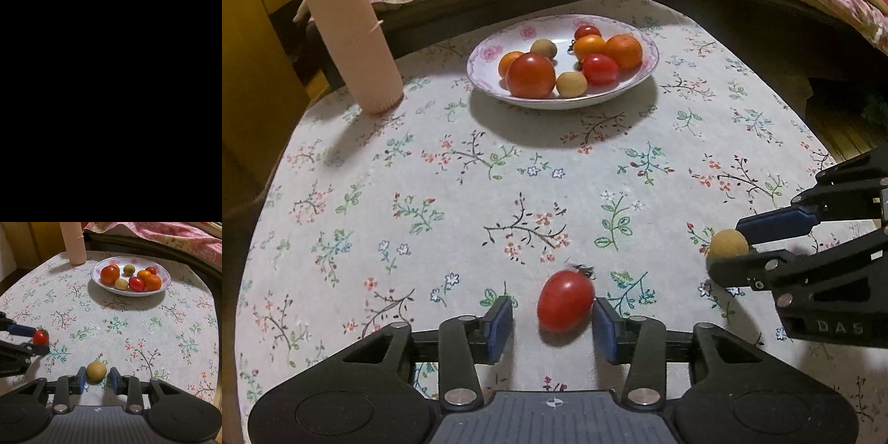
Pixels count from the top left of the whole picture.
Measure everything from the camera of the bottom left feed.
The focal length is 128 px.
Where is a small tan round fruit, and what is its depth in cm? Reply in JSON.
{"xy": [96, 371], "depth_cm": 13.7}
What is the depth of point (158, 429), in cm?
3.9
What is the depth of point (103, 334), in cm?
20.5
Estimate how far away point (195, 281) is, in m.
0.236
